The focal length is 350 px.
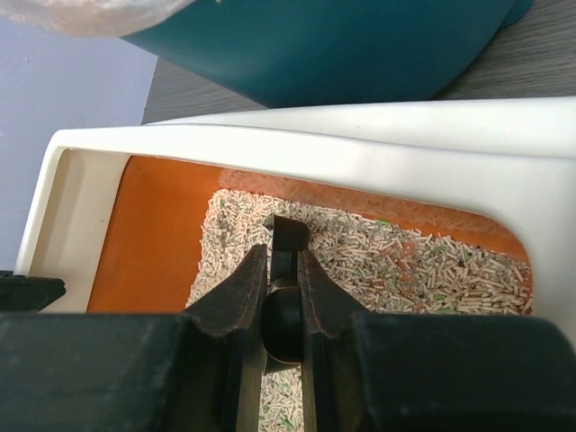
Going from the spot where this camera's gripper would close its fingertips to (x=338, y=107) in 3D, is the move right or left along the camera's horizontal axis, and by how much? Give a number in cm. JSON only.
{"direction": "right", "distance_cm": 2.3}

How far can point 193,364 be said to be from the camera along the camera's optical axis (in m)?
0.045

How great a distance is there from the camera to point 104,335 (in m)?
0.033

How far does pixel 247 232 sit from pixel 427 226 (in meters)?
0.157

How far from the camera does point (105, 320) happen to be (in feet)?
0.110

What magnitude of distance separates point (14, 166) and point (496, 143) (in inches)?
25.61

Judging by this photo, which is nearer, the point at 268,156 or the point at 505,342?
the point at 505,342

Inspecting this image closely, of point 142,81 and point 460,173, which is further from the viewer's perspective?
point 142,81

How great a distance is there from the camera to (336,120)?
141 millimetres

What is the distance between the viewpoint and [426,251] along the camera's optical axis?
0.693ft

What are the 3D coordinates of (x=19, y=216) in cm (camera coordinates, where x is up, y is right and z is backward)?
(-0.1, -42.5, -54.8)

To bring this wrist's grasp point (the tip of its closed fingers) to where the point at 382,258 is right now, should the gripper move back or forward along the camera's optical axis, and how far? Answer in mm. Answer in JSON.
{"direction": "forward", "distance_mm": 81}

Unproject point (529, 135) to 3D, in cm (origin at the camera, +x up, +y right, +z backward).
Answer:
(2.1, 6.3, -9.2)

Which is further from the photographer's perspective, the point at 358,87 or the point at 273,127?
the point at 358,87

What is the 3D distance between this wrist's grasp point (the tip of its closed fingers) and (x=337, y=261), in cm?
11.1

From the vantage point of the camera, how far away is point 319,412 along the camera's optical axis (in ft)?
0.211

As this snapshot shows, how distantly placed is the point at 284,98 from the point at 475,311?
15.8cm

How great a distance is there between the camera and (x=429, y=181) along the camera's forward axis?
0.303ft

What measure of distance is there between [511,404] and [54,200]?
30.1 cm

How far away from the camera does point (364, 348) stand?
35 mm

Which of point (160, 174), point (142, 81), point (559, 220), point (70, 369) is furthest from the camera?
point (142, 81)

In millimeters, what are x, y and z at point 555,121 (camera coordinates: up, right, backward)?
(24, 69, -90)

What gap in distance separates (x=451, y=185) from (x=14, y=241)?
26.03 inches

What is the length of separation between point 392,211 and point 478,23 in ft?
0.368

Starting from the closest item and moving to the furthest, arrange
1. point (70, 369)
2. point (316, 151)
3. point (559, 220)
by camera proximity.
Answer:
1. point (70, 369)
2. point (559, 220)
3. point (316, 151)

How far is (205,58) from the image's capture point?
0.542ft

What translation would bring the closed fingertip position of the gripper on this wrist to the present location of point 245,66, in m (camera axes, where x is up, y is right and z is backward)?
(0.091, -0.019, -0.022)
